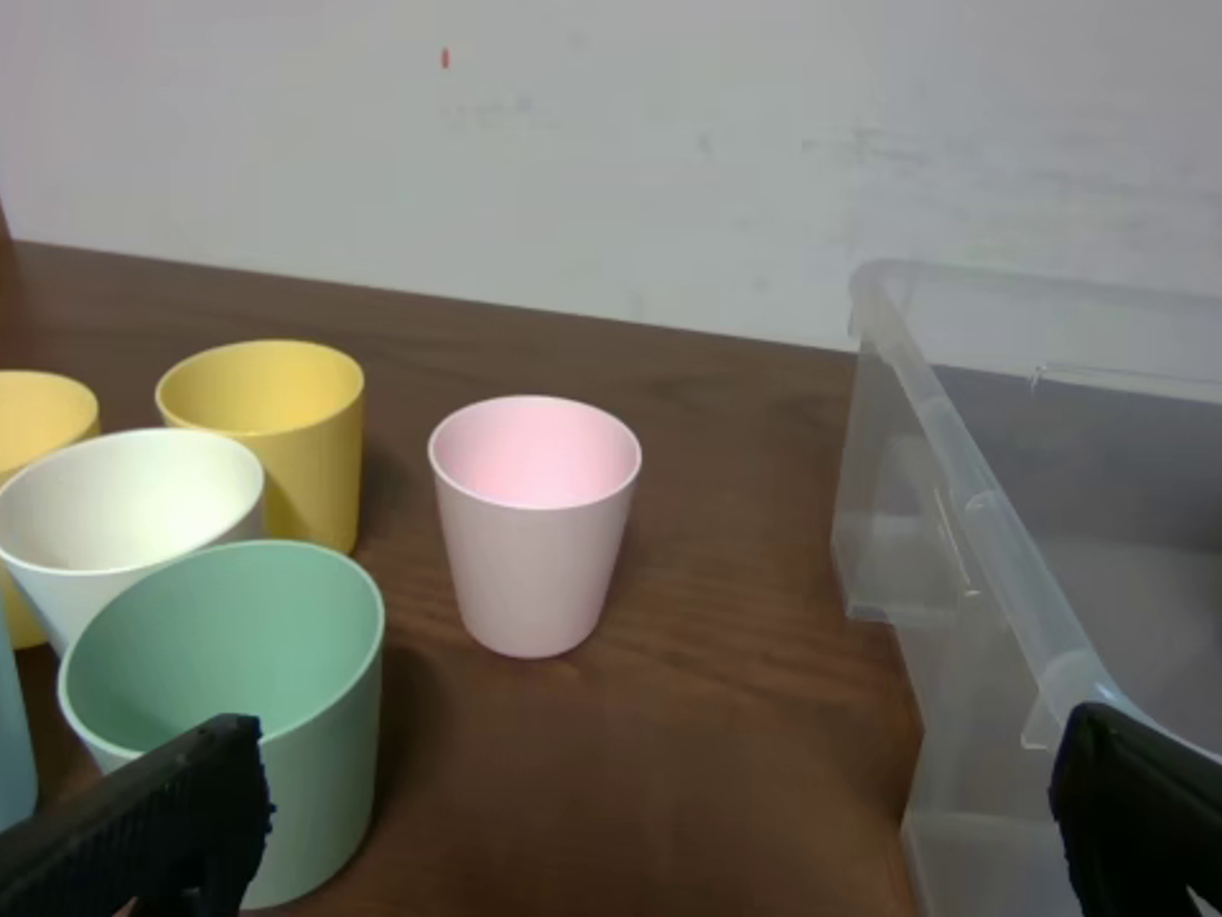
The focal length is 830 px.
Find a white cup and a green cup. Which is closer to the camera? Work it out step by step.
White cup: pixel (143, 495), depth ≈ 29.1 cm
Green cup: pixel (245, 632), depth ≈ 25.4 cm
Compare the depths: 25.4 < 29.1
Answer: green cup
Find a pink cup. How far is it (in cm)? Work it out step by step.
Position in the image: (533, 457)
Opposite edges: (524, 396), (572, 648)
Size in the image = √((572 − 524)² + (648 − 396)²) = 257 px
Actual size ≈ 10.3 cm
Depth = focal length × actual size ÷ size in the image = 830 × 10.3 ÷ 257 = 33.3 cm
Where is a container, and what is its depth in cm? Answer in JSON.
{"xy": [1088, 419], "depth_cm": 38.8}
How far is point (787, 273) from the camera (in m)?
0.587
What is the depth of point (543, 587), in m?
0.300
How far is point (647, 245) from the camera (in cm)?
59.0
